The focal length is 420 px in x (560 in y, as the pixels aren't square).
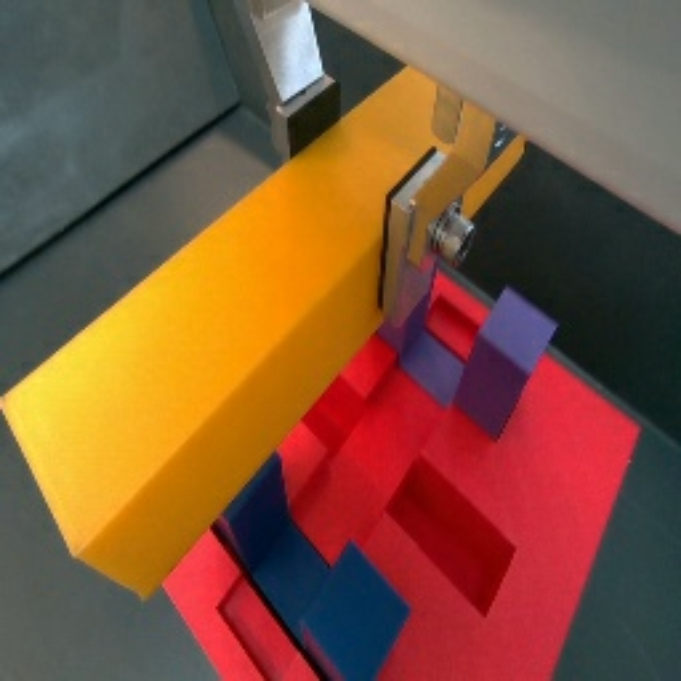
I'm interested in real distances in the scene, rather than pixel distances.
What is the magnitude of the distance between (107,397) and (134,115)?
41.3 centimetres

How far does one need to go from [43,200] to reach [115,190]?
63 mm

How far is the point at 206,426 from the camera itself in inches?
3.49

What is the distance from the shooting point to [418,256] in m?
0.112

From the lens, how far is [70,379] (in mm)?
91

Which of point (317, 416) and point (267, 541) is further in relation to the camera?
point (317, 416)

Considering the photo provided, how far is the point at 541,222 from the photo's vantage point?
30.2 cm

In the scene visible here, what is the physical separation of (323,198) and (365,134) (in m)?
0.027

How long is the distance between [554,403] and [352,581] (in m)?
0.167

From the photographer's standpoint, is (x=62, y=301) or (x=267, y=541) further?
(x=62, y=301)

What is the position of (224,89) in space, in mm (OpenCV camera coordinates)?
(-125, -217, 475)

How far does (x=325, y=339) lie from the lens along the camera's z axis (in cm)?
11.5

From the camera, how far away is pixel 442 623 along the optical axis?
0.658 ft

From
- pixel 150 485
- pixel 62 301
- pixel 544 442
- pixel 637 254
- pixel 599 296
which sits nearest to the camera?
pixel 150 485

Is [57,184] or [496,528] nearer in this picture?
[496,528]

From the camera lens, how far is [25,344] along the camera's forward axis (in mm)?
338

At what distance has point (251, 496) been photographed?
0.173 m

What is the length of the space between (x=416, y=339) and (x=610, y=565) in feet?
0.543

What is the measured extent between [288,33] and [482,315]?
0.687 feet

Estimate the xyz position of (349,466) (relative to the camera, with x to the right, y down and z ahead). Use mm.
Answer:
(10, 57, 247)

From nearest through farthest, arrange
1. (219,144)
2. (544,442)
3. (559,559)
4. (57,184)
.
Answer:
(559,559) < (544,442) < (57,184) < (219,144)

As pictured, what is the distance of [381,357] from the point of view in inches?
10.61

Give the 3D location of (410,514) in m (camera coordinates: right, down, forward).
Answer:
(0.051, 0.086, 0.271)
